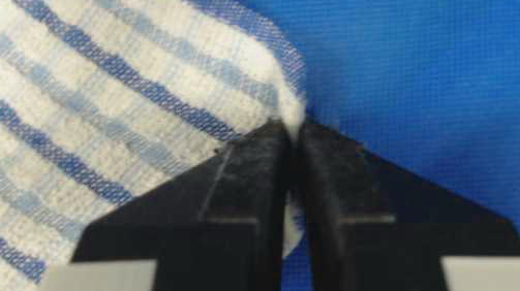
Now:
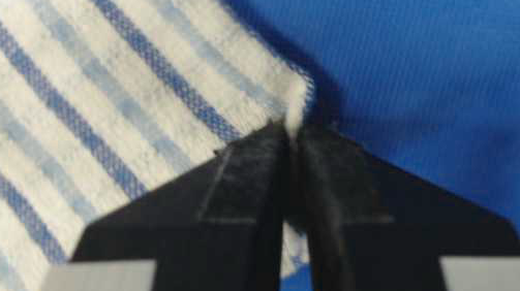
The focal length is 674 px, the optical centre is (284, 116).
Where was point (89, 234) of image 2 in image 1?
on the gripper
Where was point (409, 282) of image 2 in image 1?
on the gripper
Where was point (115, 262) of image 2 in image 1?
on the gripper
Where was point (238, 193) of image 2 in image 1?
on the gripper
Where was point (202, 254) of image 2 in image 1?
on the gripper
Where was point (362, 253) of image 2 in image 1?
on the gripper
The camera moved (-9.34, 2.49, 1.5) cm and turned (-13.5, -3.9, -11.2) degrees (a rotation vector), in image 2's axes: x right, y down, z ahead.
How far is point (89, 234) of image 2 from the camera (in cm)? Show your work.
In image 1: it moves with the camera, so can't triangulate
Depth ≈ 8.3 cm
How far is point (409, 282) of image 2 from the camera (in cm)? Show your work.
In image 1: it moves with the camera, so can't triangulate
Depth ≈ 7.5 cm
